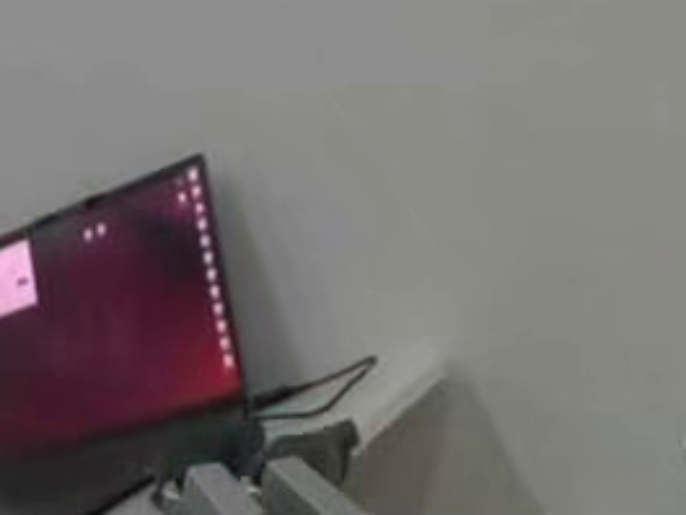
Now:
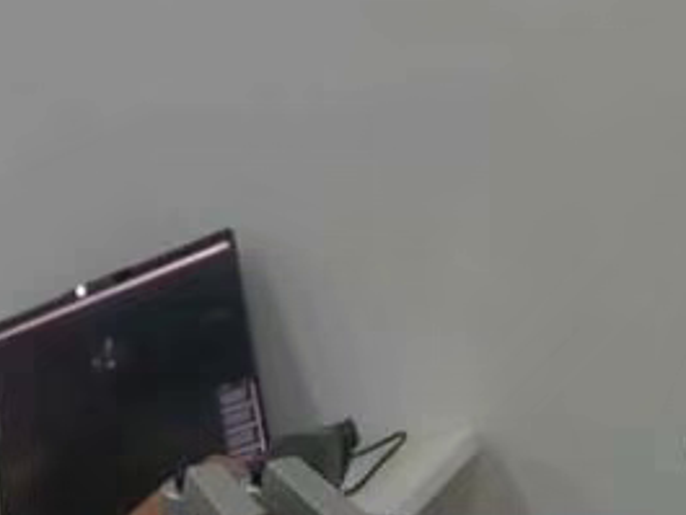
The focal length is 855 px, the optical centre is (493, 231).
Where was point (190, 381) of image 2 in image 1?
[163, 307]
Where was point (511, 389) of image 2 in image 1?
[481, 315]
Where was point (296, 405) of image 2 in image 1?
[268, 331]
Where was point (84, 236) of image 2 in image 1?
[54, 163]
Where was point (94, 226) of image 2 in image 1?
[64, 153]
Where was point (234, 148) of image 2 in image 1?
[205, 74]
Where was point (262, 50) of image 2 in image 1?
out of view
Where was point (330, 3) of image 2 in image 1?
out of view
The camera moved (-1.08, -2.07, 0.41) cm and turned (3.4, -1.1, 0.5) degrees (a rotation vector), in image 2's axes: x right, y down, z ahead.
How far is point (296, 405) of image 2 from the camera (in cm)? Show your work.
In image 1: (268, 331)
Lens distortion: small
With the camera's turn undone = (268, 331) rotated by (-3.4, 1.1, -0.5) degrees = (285, 384)
Shift in y = 384 - 405 = -21 px
Pixels from centre = 384 - 231 = 153 px
Depth = (focal length × move down - pixels from centre × move ahead) / shift = (855 × (-2.07) - 153 × 0.41) / (-21) = (-1769.85 - 62.73) / (-21) = -1832.58 / (-21) = 87.3 cm
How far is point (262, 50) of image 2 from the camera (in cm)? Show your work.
In image 1: out of view, so can't triangulate
Estimated depth ≈ 81.7 cm
